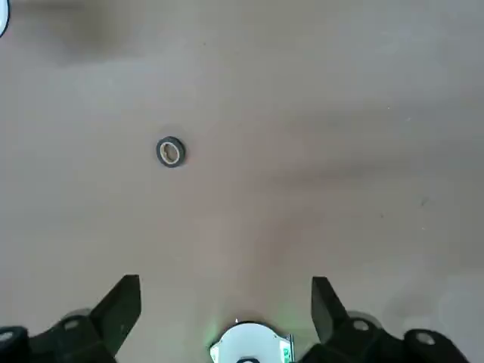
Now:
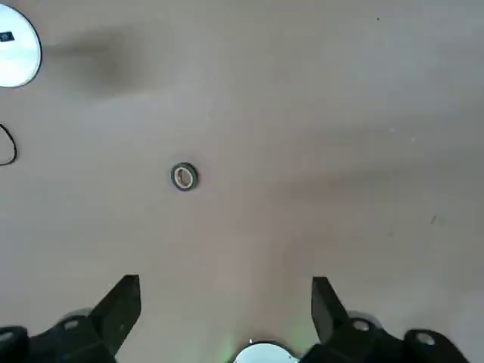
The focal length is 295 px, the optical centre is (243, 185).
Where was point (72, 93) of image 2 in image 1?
[47, 58]
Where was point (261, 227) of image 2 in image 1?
[250, 206]
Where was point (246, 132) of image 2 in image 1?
[236, 107]
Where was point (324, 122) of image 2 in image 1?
[317, 97]
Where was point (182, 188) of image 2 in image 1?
[168, 164]
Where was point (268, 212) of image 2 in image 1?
[258, 191]
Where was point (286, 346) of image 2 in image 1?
[271, 325]
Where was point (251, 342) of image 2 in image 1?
[237, 321]
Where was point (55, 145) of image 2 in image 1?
[29, 116]
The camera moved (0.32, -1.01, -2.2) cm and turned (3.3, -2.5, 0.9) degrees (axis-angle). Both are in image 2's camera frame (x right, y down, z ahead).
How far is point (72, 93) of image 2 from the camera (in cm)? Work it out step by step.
Match in image 1: (47, 58)
Lens distortion: small
Without the rotation = (47, 58) rotated by (-3.3, 2.5, -0.9) degrees = (67, 84)
Disparity in y = 84 - 93 = -9 px, too small to triangulate
Estimated depth ≈ 55.1 cm
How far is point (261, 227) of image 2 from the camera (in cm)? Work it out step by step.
Match in image 1: (250, 206)
Lens distortion: small
Without the rotation = (250, 206) rotated by (-3.3, 2.5, -0.9) degrees = (263, 223)
Disparity in y = 223 - 227 = -4 px, too small to triangulate
Estimated depth ≈ 60.2 cm
